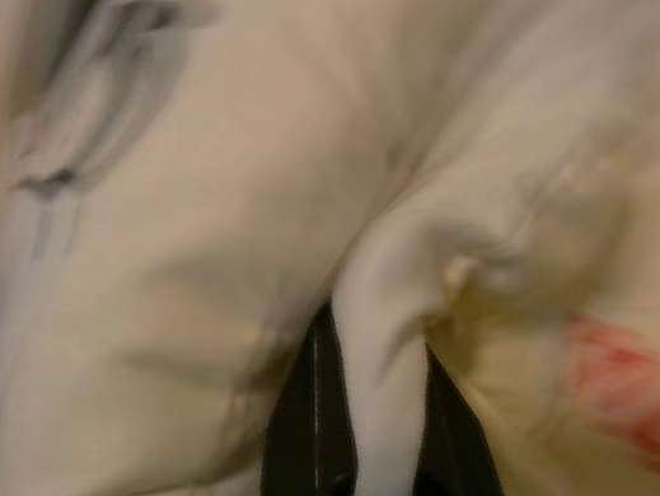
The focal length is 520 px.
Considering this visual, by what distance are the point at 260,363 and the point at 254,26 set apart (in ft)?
0.205

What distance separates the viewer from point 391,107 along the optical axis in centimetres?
9.7

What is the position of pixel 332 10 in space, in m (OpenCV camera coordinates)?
(0.000, -0.046, 0.099)

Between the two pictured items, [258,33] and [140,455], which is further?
[258,33]

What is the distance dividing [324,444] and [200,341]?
26 millimetres

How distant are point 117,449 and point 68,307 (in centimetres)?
2.6

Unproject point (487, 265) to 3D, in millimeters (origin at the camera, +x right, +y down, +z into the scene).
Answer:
(27, 3, 91)

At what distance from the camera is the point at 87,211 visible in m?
0.095

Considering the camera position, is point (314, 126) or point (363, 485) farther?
point (314, 126)

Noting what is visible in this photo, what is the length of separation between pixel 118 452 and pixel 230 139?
5.3 cm

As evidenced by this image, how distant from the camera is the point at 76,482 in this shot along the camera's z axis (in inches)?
2.95

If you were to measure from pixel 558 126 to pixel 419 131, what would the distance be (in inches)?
1.03

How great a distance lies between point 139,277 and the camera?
0.268ft

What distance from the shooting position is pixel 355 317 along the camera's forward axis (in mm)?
77

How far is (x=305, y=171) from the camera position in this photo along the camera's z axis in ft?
0.288

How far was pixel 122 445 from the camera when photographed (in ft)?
0.247

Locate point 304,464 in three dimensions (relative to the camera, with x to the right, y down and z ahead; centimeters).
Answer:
(-0.3, 2.8, 6.7)

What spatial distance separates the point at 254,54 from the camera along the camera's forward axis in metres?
0.095

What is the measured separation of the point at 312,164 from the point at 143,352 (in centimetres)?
4.1

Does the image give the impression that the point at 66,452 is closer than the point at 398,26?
Yes

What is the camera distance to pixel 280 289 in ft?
0.279
